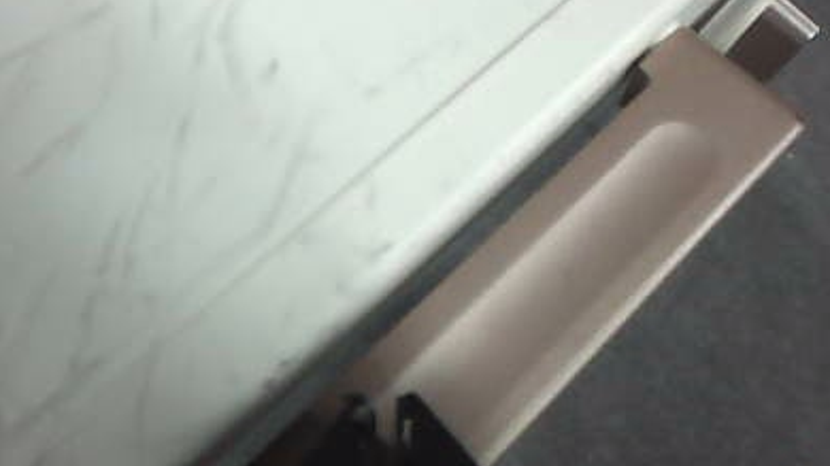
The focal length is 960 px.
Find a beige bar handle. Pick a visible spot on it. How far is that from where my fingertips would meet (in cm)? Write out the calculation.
Where the fingertips would meet: pixel (394, 426), depth ≈ 12.3 cm
Beige bar handle: pixel (501, 337), depth ≈ 13.8 cm
Ahead = object depth − fingertip depth = 13.8 − 12.3 = 1.5 cm
Right of the fingertips ≈ 1.5 cm
Down from the fingertips ≈ -0.9 cm
Straight-line distance = √(ahead² + right² + down²) = √(1.5² + 1.5² + (-0.9)²) = 2.3 cm
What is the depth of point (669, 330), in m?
0.346
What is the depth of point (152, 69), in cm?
13.3
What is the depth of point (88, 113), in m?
0.129
